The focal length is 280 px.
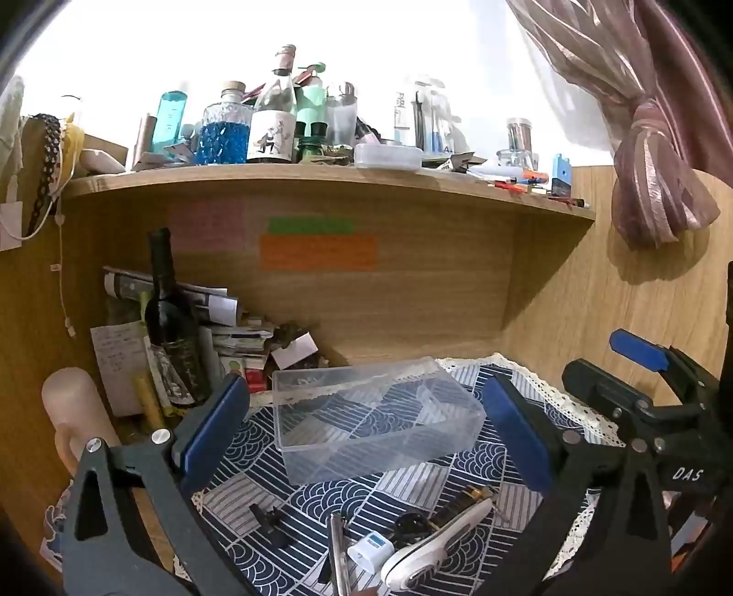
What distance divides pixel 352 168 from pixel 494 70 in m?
0.555

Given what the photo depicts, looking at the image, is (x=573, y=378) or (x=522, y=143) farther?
(x=522, y=143)

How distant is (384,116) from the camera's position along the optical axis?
43.6 centimetres

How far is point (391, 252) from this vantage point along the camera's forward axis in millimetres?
501

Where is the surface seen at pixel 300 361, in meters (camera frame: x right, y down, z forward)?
(-0.110, 0.106, 0.452)

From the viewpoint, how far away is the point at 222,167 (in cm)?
21.4

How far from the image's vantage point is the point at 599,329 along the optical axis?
342 millimetres

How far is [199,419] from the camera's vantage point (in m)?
0.073

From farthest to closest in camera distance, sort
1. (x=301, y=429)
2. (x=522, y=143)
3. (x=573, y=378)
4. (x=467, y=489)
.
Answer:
(x=522, y=143), (x=301, y=429), (x=467, y=489), (x=573, y=378)

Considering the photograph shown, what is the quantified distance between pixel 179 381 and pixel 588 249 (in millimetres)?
634

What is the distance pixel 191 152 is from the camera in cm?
23.5

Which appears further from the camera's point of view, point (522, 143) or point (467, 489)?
point (522, 143)

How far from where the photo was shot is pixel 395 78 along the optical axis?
0.382 m

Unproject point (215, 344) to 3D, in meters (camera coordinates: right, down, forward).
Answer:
(-0.208, 0.064, 0.346)

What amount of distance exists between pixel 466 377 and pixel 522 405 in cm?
46.7

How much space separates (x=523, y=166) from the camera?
1.267 feet

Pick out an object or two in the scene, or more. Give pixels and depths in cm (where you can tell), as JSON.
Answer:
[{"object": "blue patterned cloth", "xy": [481, 460], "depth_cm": 31.1}, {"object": "white plug", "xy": [370, 552]}, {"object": "metal rod", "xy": [339, 554]}, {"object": "dark wine bottle", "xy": [172, 322], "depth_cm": 27.3}, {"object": "clear plastic box", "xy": [375, 416]}, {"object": "pink curtain", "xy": [650, 184]}]

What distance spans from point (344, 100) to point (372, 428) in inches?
18.19
